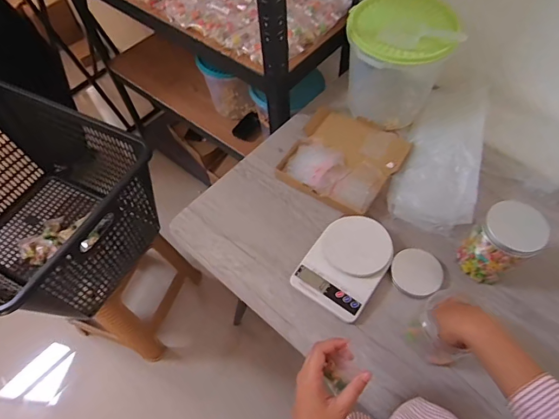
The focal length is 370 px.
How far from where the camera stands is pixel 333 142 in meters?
0.811

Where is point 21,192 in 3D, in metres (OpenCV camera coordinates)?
(-0.798, -0.052, 1.156)

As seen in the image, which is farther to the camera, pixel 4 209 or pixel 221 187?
pixel 4 209

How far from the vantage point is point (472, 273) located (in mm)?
629

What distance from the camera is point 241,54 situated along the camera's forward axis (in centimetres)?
85.8

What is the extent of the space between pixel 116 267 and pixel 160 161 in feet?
3.207

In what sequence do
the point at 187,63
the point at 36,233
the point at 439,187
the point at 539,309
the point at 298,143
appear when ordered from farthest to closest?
the point at 187,63, the point at 36,233, the point at 298,143, the point at 439,187, the point at 539,309

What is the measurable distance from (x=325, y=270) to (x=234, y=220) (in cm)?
21.2

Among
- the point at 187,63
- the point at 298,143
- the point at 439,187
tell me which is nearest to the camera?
the point at 439,187

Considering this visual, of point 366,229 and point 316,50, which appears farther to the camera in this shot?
point 316,50

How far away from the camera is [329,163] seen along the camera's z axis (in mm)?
766

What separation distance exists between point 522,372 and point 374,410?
0.213 meters

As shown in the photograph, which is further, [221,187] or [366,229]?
[221,187]

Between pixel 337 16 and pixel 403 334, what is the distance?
0.713 m

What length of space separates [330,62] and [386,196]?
1.930 feet

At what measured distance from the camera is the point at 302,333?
0.609 meters

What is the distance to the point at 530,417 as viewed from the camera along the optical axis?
1.275 ft

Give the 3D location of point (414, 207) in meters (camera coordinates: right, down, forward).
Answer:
(0.262, -0.003, 0.714)

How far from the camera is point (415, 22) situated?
67.6 centimetres

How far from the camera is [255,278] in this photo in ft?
2.184

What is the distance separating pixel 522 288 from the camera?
2.068 ft

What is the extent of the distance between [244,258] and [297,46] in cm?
49.4

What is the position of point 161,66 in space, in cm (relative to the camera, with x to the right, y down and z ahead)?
(-42.0, -50.8, 133.3)
